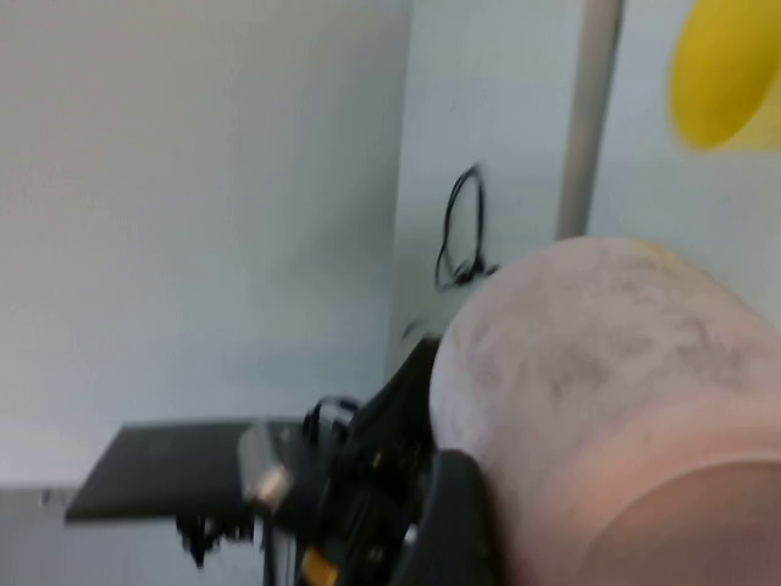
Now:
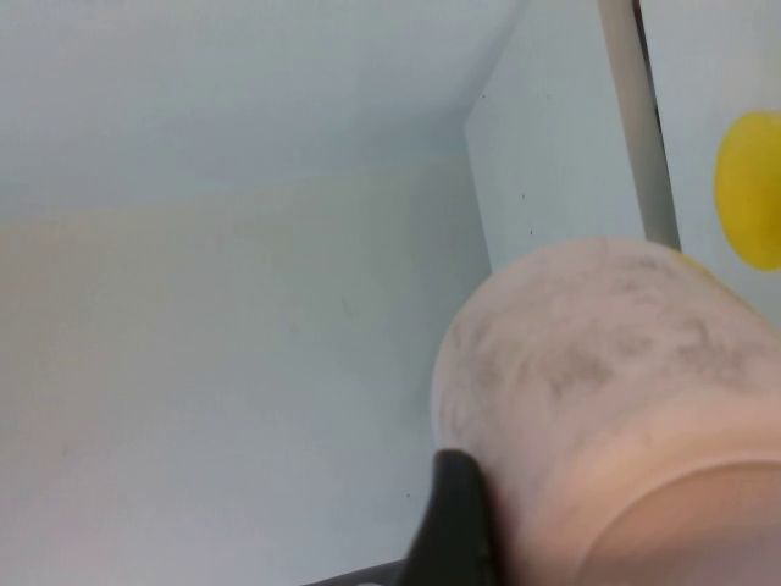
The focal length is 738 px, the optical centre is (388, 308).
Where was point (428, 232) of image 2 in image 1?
[342, 94]
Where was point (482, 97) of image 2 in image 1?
out of view
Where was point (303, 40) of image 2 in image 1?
out of view
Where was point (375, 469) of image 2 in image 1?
[228, 324]
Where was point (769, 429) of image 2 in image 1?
moved
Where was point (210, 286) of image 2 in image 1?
[87, 83]
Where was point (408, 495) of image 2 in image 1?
[256, 356]
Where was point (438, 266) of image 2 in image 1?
[344, 133]
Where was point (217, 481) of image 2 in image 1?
[54, 297]
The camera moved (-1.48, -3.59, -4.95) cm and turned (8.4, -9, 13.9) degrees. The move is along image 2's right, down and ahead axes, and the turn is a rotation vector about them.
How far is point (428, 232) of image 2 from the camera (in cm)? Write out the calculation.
Match in image 1: (342, 94)
Lens distortion: small
With the camera's turn undone = (342, 94) rotated by (-8.4, 9, -13.9) degrees = (421, 210)
Parallax in y = 210 - 232 = -22 px
Pixels from centre = 210 - 308 = -98 px
Depth = (focal length × move down - pixels from centre × move ahead) / parallax = (738 × (-3.59) - (-98) × (-4.95)) / (-22) = (-2649.42 - 485.1) / (-22) = -3134.52 / (-22) = 142.5 cm
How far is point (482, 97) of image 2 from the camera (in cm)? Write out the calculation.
Match in image 1: out of view, so can't triangulate
Estimated depth ≈ 109.4 cm
